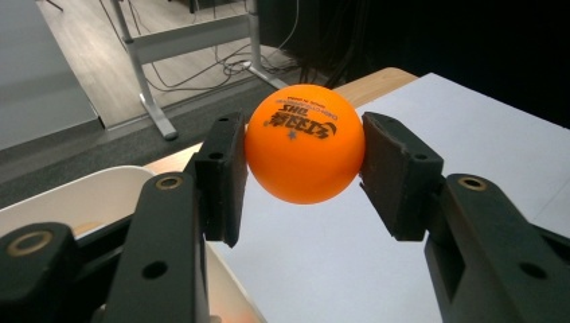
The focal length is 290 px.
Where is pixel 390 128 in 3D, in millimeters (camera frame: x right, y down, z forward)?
(34, -10, 93)

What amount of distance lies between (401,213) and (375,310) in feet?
0.756

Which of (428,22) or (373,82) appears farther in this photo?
(428,22)

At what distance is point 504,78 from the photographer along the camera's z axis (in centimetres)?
110.1

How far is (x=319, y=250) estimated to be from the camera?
0.316 metres

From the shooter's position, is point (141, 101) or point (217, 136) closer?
point (217, 136)

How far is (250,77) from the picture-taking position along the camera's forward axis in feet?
6.737

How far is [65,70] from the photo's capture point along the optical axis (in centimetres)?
130.2

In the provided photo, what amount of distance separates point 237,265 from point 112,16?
3556 mm

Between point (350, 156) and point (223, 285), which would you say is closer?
point (350, 156)

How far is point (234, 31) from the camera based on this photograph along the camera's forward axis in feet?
5.996

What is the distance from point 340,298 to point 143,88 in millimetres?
1675

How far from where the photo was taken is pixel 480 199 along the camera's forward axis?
0.220 feet

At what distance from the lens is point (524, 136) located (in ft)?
1.552

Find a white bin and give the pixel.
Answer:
(81, 195)

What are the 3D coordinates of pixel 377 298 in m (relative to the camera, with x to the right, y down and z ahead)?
(0.090, 0.132, 0.279)

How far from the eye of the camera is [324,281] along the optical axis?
290 mm

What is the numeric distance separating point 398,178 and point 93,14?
4.051 metres
